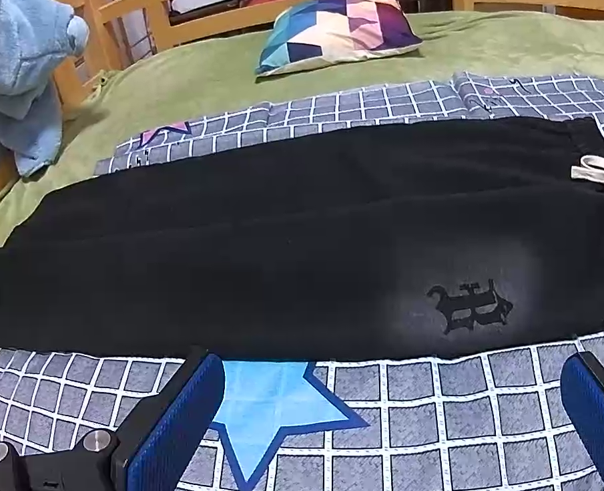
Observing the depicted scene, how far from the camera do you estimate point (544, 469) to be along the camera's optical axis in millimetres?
223

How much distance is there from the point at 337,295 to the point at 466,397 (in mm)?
144

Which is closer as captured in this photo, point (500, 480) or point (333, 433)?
point (500, 480)

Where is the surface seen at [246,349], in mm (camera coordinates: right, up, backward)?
(-51, -91, -358)

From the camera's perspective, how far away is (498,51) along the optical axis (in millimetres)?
770

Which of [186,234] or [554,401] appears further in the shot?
[186,234]

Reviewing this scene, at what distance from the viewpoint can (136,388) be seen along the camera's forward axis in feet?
1.171

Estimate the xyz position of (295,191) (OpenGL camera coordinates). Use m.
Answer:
(-0.008, 0.065, -0.499)

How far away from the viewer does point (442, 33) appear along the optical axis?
87.9 centimetres

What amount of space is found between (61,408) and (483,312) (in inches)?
16.75

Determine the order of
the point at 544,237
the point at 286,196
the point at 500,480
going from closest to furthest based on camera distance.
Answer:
the point at 500,480
the point at 544,237
the point at 286,196

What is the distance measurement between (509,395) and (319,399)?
150 mm

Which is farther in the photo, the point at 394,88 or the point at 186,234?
the point at 394,88

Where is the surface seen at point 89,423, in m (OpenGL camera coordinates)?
(-0.214, -0.167, -0.335)

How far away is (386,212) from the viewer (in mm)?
413

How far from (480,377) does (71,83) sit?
4.202 feet

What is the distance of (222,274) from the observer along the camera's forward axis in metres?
0.406

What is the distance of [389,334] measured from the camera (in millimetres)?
337

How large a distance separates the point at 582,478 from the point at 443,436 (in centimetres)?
11.1

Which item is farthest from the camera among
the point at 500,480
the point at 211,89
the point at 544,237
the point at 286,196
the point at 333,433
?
the point at 211,89

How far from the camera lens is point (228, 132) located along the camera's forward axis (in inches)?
26.34

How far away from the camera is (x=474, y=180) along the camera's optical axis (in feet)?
1.441

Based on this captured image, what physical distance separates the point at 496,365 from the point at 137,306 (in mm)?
352
